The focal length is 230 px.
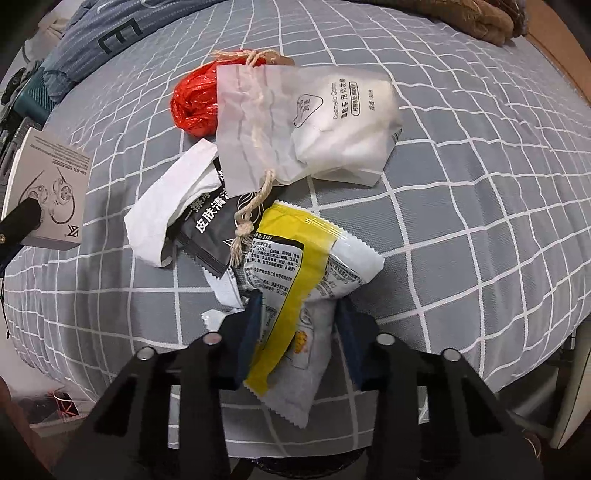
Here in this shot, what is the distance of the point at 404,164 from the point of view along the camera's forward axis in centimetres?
13.6

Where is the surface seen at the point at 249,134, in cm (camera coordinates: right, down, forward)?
(-2.9, -6.0, 11.7)

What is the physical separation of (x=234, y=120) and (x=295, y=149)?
4.2 cm

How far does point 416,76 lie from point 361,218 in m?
0.174

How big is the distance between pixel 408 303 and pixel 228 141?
0.443 feet

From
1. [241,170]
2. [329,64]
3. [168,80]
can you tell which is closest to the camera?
[241,170]

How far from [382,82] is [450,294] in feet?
0.436

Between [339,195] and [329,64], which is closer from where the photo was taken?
[339,195]

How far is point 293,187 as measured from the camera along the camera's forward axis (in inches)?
5.42

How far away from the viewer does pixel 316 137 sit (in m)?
0.111

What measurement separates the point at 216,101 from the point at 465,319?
214 mm

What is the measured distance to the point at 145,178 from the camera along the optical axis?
15.8 cm

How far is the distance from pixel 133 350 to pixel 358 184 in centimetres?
19.2

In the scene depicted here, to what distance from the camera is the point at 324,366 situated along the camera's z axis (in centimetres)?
10.0

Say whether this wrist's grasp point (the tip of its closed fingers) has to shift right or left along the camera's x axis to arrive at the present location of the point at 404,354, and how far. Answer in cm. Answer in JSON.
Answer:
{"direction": "right", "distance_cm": 3.5}

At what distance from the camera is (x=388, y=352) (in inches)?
2.67

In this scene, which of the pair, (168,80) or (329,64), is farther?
(168,80)

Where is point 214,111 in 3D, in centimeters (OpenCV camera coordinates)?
(-6.1, -9.0, 13.2)

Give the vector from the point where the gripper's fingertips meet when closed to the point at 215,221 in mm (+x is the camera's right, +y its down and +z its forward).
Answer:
(-53, -48, 1)

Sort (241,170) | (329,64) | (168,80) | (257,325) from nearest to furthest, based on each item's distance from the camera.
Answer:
(257,325) → (241,170) → (329,64) → (168,80)

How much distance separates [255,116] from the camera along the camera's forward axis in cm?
11.7

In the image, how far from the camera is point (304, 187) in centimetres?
13.7

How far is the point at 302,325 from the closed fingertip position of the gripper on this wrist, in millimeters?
27

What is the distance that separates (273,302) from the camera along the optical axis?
10.9 cm

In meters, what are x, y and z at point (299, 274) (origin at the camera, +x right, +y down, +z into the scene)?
(-0.001, 0.016, 0.108)

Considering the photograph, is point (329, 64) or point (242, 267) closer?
point (242, 267)

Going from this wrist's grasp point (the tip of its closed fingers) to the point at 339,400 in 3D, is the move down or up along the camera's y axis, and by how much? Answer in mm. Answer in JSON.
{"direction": "down", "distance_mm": 51}
